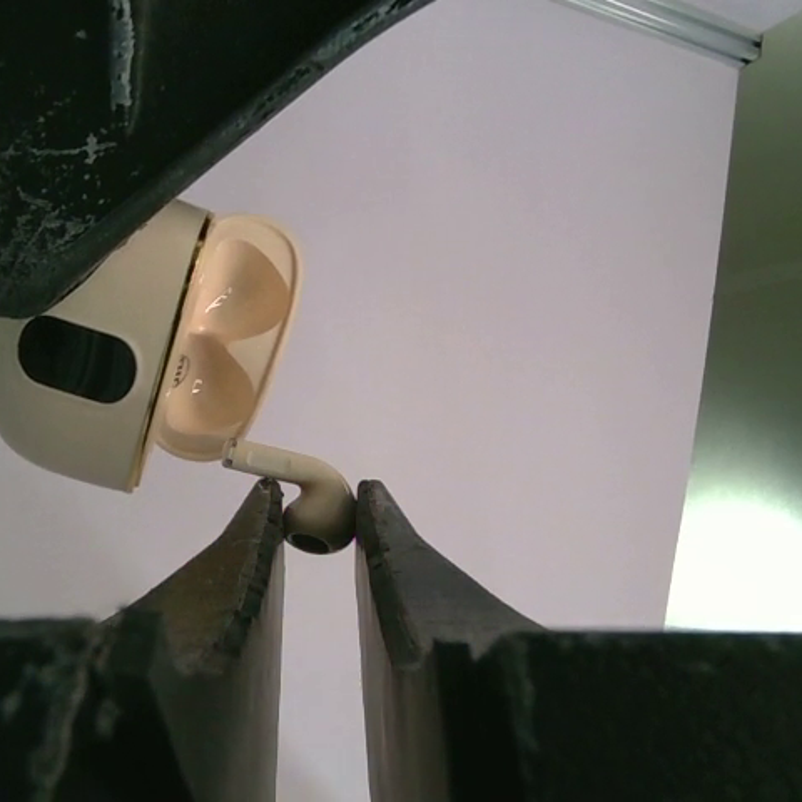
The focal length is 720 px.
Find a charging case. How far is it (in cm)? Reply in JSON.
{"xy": [126, 375], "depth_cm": 11.8}
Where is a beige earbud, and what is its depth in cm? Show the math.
Location: (318, 518)
Endpoints: (261, 445), (346, 544)
Apparent size = sqrt((346 - 261)^2 + (544 - 445)^2) = 130 px
Physical size ≈ 2.6 cm
Distance from the camera = focal length * physical size / apparent size = 720 * 2.6 / 130 = 14.4 cm
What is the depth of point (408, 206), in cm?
73.6
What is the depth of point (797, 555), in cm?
120.8
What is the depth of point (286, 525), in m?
0.138
